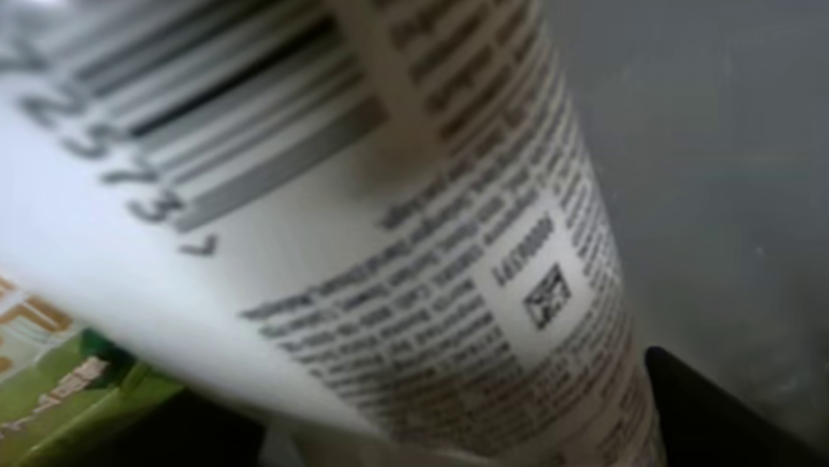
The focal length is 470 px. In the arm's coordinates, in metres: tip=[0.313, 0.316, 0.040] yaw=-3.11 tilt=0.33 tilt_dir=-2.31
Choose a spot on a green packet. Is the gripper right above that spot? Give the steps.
Green packet: at (69, 389)
Where the gripper would land: (439, 374)
Offset right in the image: about -0.059 m
Offset up in the image: about 0.013 m (measured parallel to the ground, though from here the point appears below the landing spot)
Image right, in the arm's axes = (cos(yaw), sin(yaw)) = (cos(-3.11), sin(-3.11)) = (-1.000, -0.032)
Image up, in the arm's axes = (-sin(yaw), cos(yaw)) = (0.032, -1.000)
Move = offset right * image right + offset up * image up = -0.059 * (-1.000, -0.032) + 0.013 * (0.032, -1.000) = (0.059, -0.011) m
Target = tip + move = (0.313, 0.316) + (0.059, -0.011) = (0.372, 0.305) m
Distance to move = sqrt(0.059^2 + (-0.011)^2) = 0.060 m
Lined up (within 0.02 m)? 0.060 >= 0.02, so no
